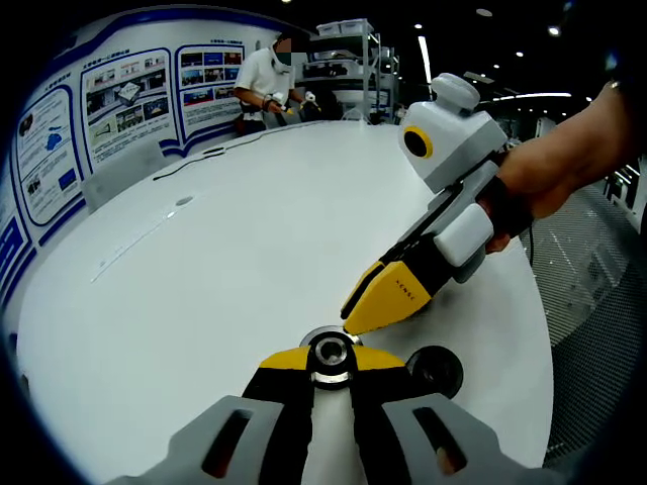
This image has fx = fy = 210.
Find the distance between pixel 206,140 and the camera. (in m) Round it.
Roughly 1.90 meters from the viewpoint.
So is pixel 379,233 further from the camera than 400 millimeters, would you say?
nope
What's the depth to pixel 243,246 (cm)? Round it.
That's 24 centimeters.
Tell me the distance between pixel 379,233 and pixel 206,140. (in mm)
It's about 2472 millimeters.
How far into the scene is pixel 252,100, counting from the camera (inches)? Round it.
Pixel 252,100 sits about 43 inches away.
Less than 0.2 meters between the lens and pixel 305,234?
nope
